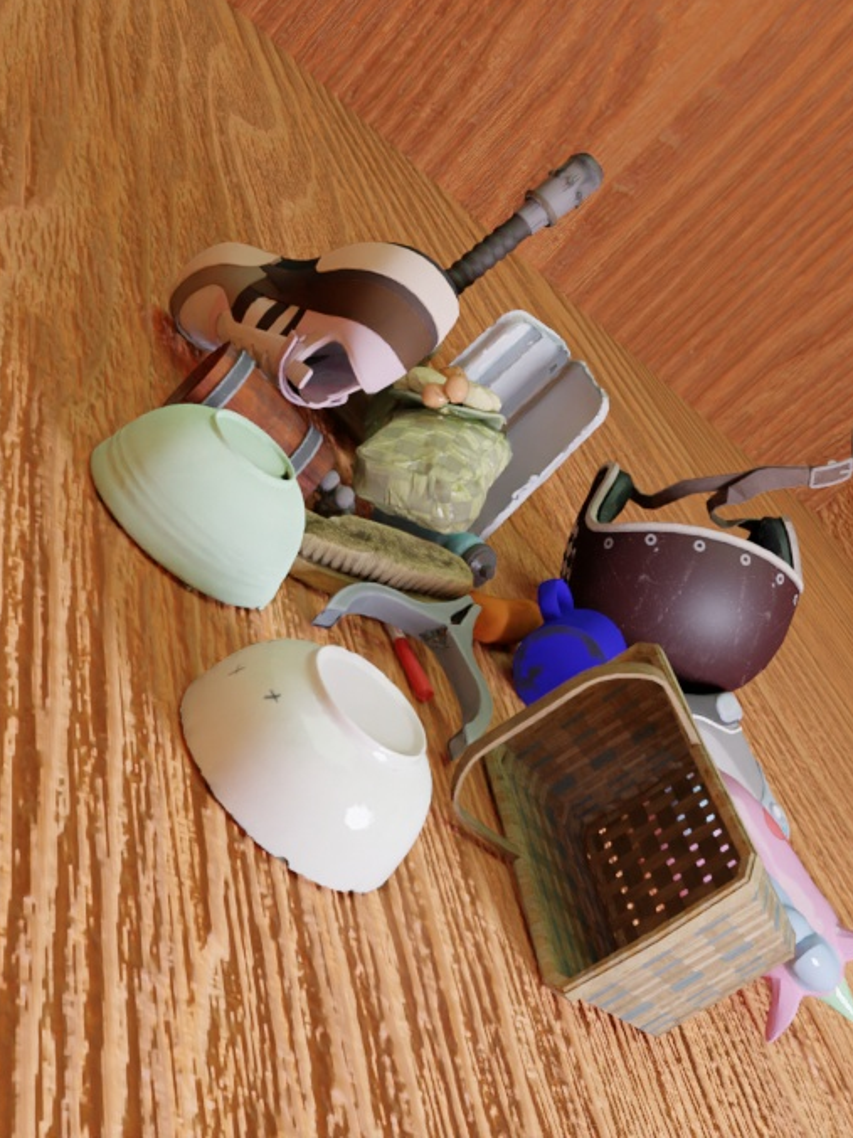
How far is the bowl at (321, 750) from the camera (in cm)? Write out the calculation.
Endpoints: (305, 640), (306, 880)
Actual span ~ 13.2 cm
Apparent span = sqrt((306 - 305)**2 + (880 - 640)**2) = 240 px
Focal length ~ 1540 px
Distance from the camera = focal length * actual span / apparent span = 1540 * 13.2 / 240 = 84.7 cm
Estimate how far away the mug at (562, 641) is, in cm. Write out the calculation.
Endpoints: (512, 687), (619, 628)
Actual span ~ 10.0 cm
Apparent span = sqrt((619 - 512)**2 + (687 - 628)**2) = 122 px
Distance from the camera = focal length * actual span / apparent span = 1540 * 10.0 / 122 = 126.2 cm
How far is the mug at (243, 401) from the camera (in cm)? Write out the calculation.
Endpoints: (187, 375), (336, 473)
Actual span ~ 13.1 cm
Apparent span = sqrt((336 - 187)**2 + (473 - 375)**2) = 178 px
Distance from the camera = focal length * actual span / apparent span = 1540 * 13.1 / 178 = 113.3 cm
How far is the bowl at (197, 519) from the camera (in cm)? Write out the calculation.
Endpoints: (97, 445), (275, 595)
Actual span ~ 15.1 cm
Apparent span = sqrt((275 - 97)**2 + (595 - 445)**2) = 233 px
Distance from the camera = focal length * actual span / apparent span = 1540 * 15.1 / 233 = 99.8 cm
